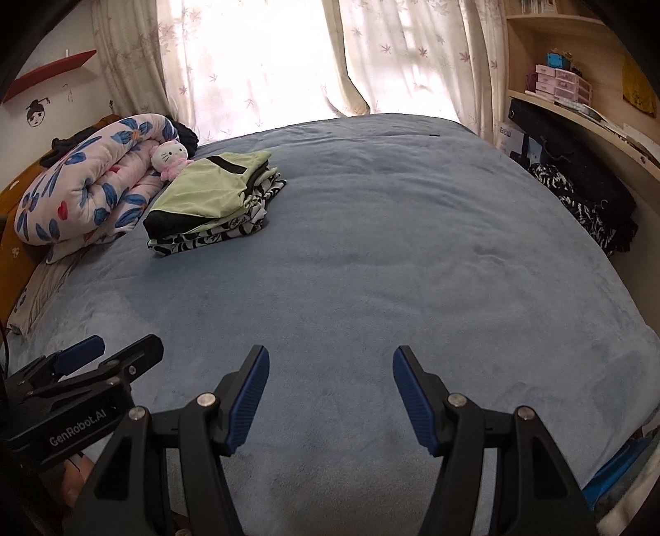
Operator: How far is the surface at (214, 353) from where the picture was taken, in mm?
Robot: 308
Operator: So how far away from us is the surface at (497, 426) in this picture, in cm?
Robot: 6.3
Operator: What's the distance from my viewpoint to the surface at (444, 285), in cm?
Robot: 34.5
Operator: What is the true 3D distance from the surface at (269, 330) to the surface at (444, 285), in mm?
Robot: 256
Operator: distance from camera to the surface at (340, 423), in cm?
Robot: 23.1
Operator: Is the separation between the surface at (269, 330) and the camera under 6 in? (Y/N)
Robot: N
